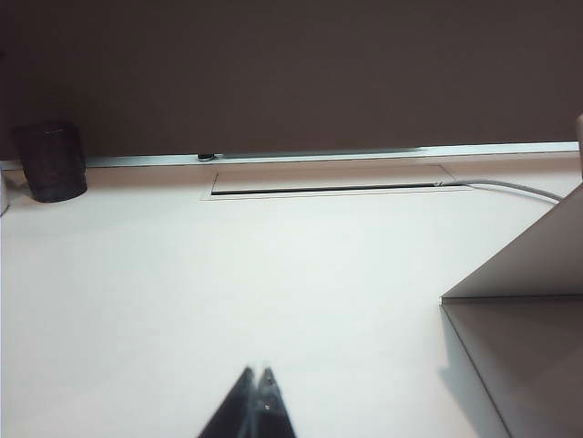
Prompt: In the actual world, the point at (330, 329) is how far from the point at (266, 48) in meters? Roughly is fine. Reply in plain English.
Response: It's about 0.44 metres.

Prompt: In the actual world, the point at (403, 343) is how far from the point at (415, 48) in meters? Roughly is fine. Reply in plain English.
Response: It's about 0.47 metres.

Prompt: In the actual world, the point at (335, 108) is how far from the point at (145, 217) in meters? Roughly is fine. Reply in plain English.
Response: It's about 0.34 metres.

Prompt: Would you say the point at (403, 343) is behind the point at (415, 48), depth-wise, from the camera's view?
Response: Nope

Prompt: Which has the lower depth value, the point at (145, 217) or the point at (266, 48)? Reply in plain English.
Response: That would be the point at (145, 217).

Prompt: How far back from the lens is the point at (330, 329) in meters? Roughly is fine. Reply in plain English.
Response: 0.34 metres.

Prompt: Say whether the point at (335, 108) is located less than 1 metre from the camera that shot this.
Response: Yep

